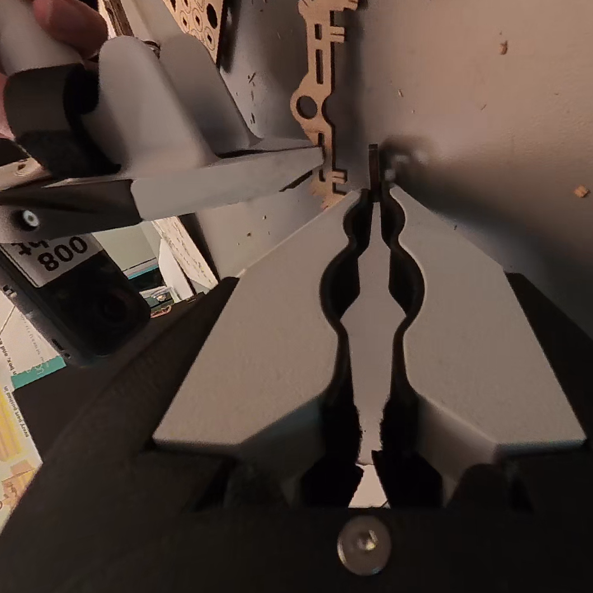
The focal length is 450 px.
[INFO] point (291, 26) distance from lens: 6.1 inches
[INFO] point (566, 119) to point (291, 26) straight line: 4.4 inches
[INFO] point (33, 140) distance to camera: 6.1 inches
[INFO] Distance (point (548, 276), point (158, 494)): 3.8 inches
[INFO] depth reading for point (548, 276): 4.2 inches
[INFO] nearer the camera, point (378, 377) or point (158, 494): point (158, 494)
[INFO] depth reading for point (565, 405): 2.6 inches
